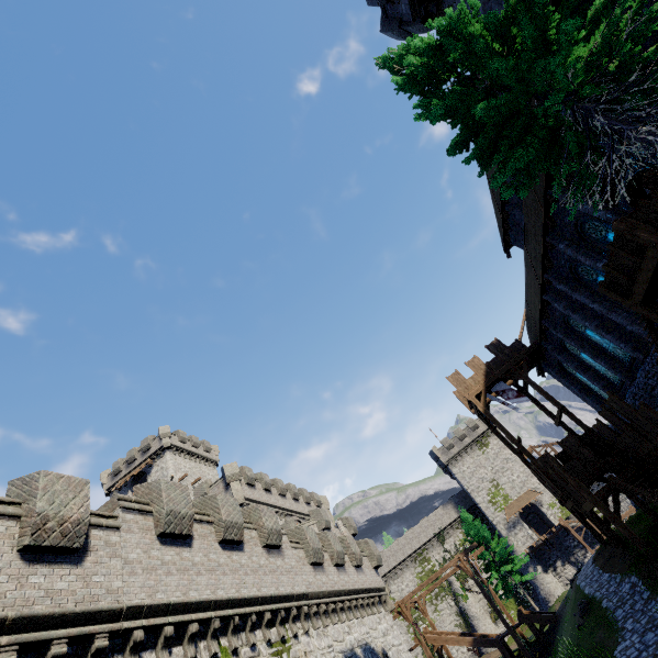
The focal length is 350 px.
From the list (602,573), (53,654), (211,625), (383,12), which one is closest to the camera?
(53,654)

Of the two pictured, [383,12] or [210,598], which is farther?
[383,12]

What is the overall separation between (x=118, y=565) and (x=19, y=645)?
2674 millimetres

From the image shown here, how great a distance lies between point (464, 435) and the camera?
56.3 m

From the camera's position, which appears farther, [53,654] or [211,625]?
[211,625]

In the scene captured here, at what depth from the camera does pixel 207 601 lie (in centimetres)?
1131

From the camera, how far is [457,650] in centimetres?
4662

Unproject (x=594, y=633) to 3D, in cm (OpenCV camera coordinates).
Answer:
(1120, 1282, 1489)

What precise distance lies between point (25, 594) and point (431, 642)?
31.5 metres

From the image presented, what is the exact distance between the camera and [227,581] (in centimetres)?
1270

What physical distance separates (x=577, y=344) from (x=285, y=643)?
22.2 m

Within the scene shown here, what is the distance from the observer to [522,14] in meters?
8.10

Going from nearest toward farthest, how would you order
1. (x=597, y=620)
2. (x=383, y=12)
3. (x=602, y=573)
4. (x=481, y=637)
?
1. (x=597, y=620)
2. (x=602, y=573)
3. (x=383, y=12)
4. (x=481, y=637)

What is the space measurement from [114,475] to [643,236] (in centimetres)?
5747

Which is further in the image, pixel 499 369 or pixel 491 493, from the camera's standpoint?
pixel 491 493

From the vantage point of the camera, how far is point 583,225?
15849 millimetres

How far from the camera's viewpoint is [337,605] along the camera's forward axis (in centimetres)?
1862

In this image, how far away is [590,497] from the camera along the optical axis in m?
16.8

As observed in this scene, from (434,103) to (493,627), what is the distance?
2373 inches

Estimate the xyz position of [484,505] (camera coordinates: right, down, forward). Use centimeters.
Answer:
(2257, 2560, 5101)

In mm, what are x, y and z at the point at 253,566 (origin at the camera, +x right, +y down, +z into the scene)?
(-3087, 9676, 14446)

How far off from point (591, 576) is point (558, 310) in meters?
15.0

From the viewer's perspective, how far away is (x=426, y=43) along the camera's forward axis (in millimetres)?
11216
